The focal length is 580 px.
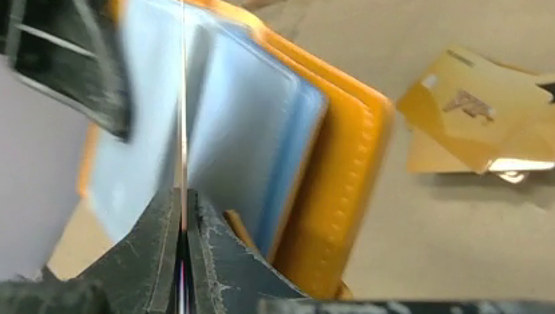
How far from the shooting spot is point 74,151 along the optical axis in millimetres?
813

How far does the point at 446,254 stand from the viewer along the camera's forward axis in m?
0.339

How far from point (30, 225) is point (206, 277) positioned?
0.778 m

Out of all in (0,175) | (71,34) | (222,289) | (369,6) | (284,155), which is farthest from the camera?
(0,175)

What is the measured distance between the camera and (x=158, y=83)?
0.656 ft

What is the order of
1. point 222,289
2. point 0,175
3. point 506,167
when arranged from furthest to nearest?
point 0,175, point 506,167, point 222,289

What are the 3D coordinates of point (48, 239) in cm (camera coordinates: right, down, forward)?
(-32.7, 11.9, 80.4)

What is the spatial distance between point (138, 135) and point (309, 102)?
0.079 m

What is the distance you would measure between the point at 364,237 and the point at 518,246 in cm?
9.7

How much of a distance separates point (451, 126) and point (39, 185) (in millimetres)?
619

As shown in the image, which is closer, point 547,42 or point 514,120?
point 514,120

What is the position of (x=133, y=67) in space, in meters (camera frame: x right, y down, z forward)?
(-0.055, -0.034, 0.212)

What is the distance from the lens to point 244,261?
9.5cm

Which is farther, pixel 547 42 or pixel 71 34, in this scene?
pixel 547 42

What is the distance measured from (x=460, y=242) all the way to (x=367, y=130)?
0.196 meters

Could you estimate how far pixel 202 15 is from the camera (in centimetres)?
18.4

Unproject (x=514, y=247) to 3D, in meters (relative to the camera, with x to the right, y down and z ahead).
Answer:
(0.116, 0.044, 0.313)

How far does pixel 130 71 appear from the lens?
0.213 meters

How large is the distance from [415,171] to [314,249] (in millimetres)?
201

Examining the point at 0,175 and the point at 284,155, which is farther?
the point at 0,175

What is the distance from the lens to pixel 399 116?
0.407 m

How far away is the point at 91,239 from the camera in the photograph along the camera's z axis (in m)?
0.675

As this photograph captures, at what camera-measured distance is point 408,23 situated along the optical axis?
17.52 inches
